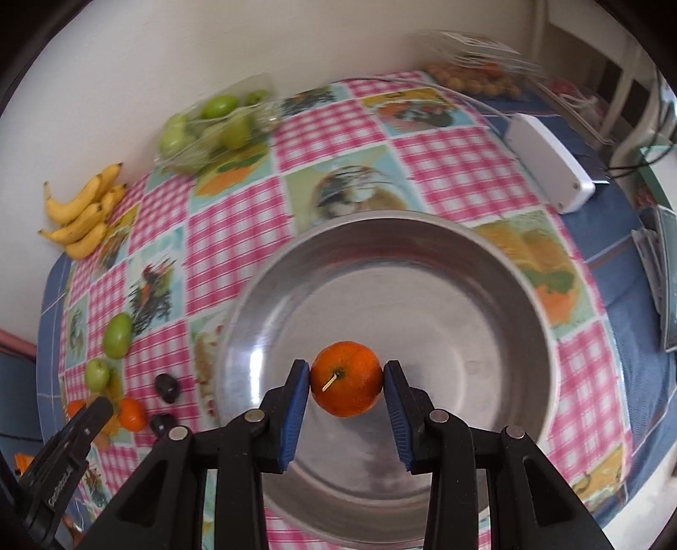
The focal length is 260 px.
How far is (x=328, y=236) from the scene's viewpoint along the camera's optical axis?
0.183 metres

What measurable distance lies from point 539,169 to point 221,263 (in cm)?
34.1

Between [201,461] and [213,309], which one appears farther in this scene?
[213,309]

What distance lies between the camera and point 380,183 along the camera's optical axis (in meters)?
0.226

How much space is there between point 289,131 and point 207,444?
13.39 inches

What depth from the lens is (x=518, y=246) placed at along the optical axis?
18.5 cm

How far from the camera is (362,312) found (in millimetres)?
192

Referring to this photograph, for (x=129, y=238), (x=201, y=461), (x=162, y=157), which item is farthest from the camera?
(x=129, y=238)

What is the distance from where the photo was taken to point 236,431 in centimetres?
6.8

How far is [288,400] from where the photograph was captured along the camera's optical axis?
0.090 m

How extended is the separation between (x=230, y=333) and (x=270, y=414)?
0.349 ft

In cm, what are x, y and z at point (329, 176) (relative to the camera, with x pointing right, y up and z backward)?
(-1.3, 12.1, -23.8)

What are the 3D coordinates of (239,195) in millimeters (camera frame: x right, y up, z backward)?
(-114, 113, -253)

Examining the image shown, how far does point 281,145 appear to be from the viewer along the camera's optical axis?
27.0 centimetres

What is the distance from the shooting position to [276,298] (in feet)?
0.625

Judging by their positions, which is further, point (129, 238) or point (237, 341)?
point (129, 238)

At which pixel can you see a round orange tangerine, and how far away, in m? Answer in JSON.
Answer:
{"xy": [346, 379], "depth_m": 0.117}

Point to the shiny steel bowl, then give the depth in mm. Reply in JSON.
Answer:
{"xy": [529, 313], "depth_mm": 142}

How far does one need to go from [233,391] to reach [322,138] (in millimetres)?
275
